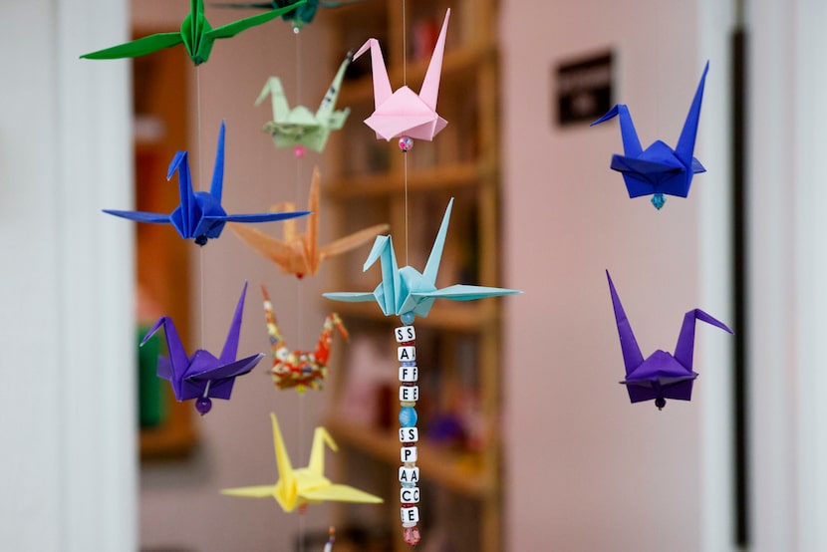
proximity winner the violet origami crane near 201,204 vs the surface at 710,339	violet origami crane near 201,204
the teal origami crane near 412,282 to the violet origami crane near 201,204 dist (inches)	3.1
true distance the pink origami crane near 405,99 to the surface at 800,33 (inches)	9.9
